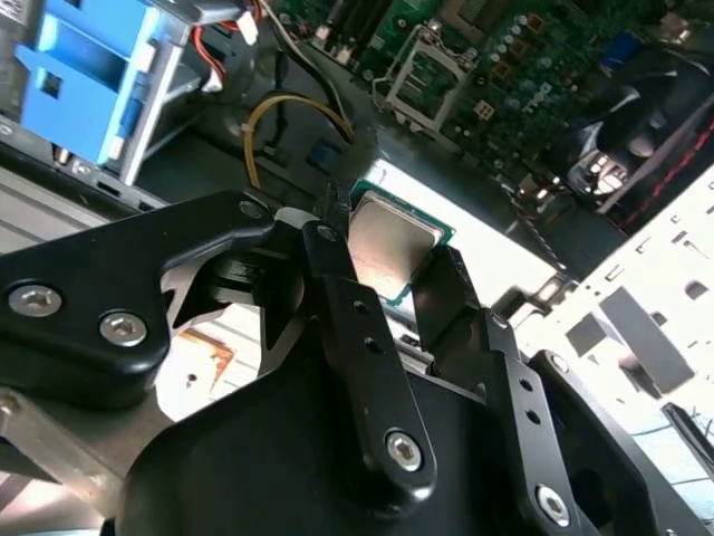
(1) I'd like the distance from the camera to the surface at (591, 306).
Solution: The surface at (591, 306) sits about 0.260 metres away.
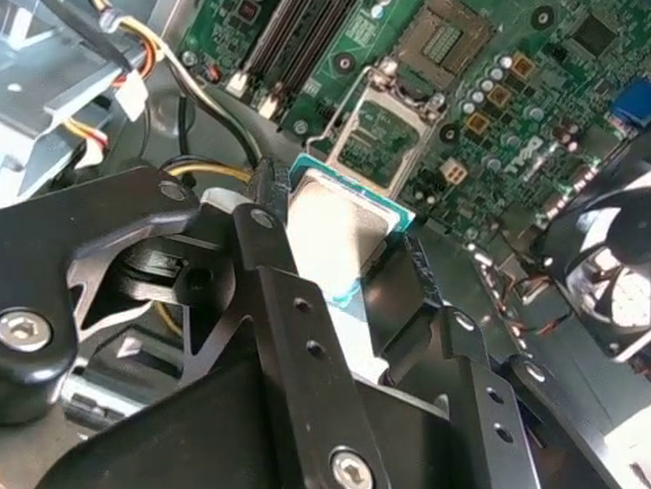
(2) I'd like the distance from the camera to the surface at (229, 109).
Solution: The surface at (229, 109) sits about 0.301 metres away.
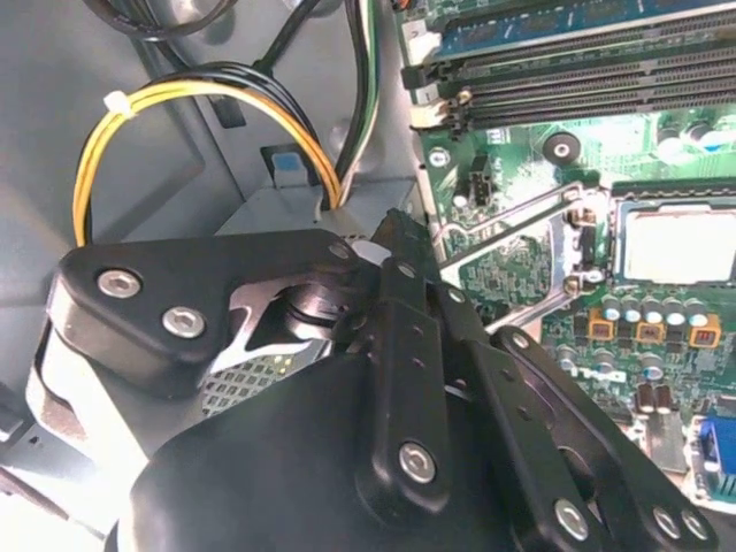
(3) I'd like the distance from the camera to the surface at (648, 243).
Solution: The surface at (648, 243) sits about 0.159 metres away.
